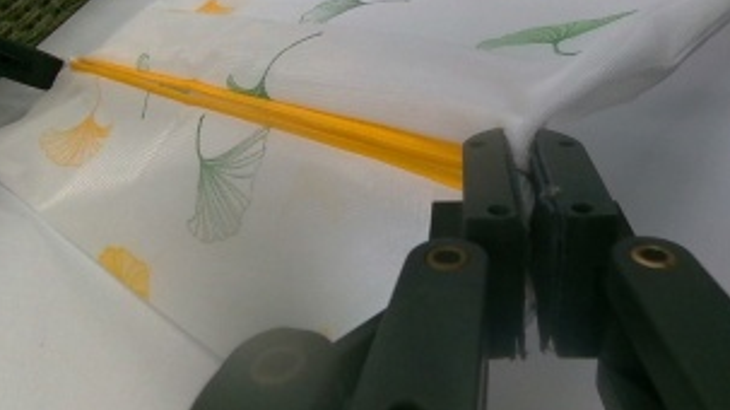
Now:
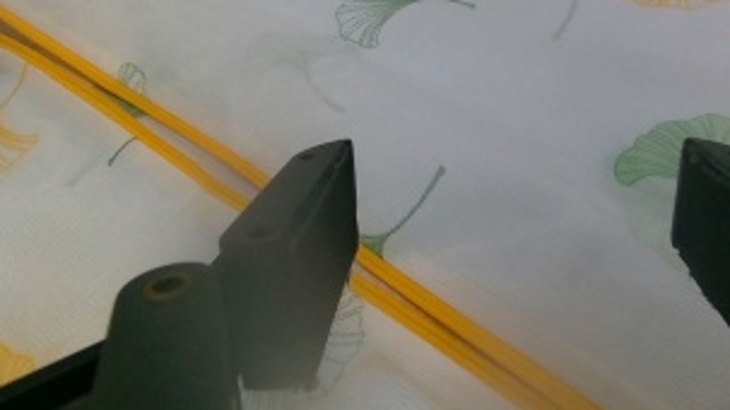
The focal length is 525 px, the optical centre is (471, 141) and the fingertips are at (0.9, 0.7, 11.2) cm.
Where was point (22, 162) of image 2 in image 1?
[107, 142]
